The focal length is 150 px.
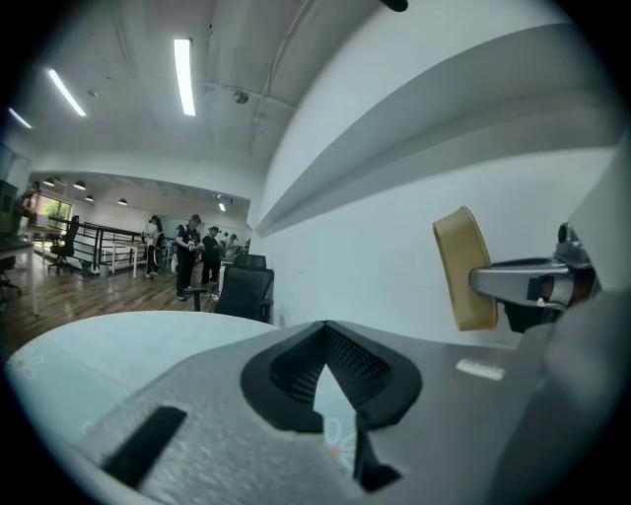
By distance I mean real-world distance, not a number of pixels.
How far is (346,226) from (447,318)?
1.503ft

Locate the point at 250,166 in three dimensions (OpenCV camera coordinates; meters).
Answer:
(-1.419, -1.802, 2.739)

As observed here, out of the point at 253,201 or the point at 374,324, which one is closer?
the point at 374,324

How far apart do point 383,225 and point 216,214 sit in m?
6.354

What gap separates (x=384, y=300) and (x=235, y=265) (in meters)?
1.455

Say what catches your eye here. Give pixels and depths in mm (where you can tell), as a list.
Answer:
- office chair [245, 289]: 1350 mm
- container [465, 268]

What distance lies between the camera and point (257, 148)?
2457 millimetres

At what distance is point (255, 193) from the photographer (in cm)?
278.9

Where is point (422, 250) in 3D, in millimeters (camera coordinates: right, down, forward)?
(256, -3, 323)

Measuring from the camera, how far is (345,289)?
1.796 feet

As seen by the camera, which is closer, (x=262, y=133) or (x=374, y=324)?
(x=374, y=324)

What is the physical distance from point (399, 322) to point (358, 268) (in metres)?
0.221

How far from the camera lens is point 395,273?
1.248 feet

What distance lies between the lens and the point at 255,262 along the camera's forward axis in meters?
1.475

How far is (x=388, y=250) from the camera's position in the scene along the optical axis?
410 mm

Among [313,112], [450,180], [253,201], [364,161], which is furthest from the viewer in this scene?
[253,201]

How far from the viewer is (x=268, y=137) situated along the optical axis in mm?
2159

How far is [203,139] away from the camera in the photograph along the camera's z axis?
6.953ft
